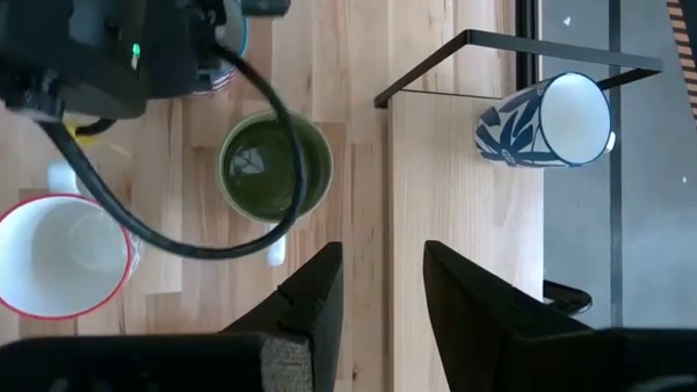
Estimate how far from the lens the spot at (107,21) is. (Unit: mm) Estimated at 117 millimeters.
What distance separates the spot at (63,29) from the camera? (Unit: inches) 4.2 inches.
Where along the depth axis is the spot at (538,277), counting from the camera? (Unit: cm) 45.1 centimeters or so.
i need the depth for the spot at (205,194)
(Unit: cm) The spot at (205,194) sits about 37.6 centimeters away.
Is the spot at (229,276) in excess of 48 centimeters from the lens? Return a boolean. false
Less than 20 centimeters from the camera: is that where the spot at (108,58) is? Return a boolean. true
